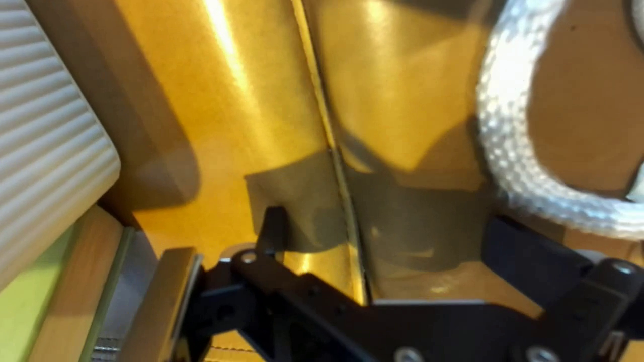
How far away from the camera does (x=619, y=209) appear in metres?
0.14

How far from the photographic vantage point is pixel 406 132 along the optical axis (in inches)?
5.54

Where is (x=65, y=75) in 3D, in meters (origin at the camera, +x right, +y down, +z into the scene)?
(-0.106, -0.044, 0.153)

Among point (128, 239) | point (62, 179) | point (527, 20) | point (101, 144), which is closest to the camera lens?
point (527, 20)

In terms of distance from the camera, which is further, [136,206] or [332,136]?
[136,206]

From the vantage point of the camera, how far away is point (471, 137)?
0.14 meters

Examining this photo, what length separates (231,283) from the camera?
10.8cm

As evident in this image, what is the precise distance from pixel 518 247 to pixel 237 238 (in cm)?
12.2

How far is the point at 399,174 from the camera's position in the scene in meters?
0.15

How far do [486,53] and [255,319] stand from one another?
0.11m

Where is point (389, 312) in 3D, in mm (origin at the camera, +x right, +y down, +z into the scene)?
(16, 32, 90)

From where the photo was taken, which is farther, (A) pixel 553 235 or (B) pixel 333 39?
(A) pixel 553 235

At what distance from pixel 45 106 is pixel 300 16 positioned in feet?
0.34

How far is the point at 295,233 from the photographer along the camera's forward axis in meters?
0.17

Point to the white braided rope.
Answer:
[503,111]

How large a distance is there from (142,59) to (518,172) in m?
0.15

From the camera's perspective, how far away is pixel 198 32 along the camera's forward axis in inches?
5.26

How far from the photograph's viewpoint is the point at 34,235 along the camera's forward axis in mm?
130
